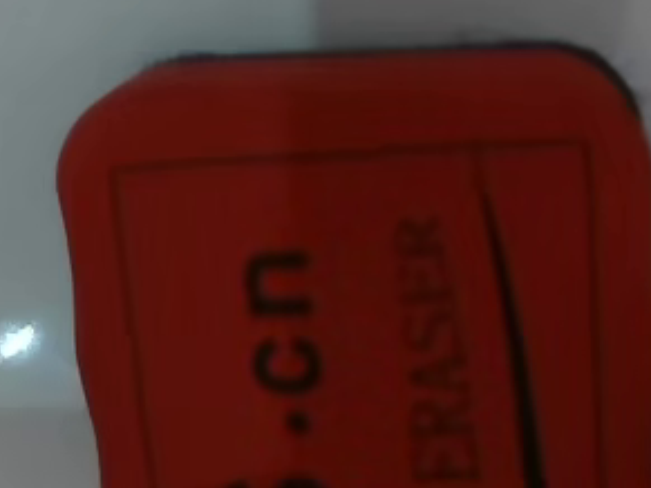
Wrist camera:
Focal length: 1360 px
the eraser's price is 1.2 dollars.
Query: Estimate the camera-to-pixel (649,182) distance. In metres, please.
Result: approx. 0.126m
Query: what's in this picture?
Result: a blurry close-up of a red eraser with dark lettering on it, lying on a shiny pale surface.
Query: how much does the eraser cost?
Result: the eraser costs 1.2 dollars.
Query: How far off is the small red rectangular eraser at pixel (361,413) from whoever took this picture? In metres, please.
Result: approx. 0.133m
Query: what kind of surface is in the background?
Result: a shiny, whitish-grey surface
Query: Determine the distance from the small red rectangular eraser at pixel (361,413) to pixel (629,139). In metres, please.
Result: approx. 0.037m
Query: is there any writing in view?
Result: yes, there is
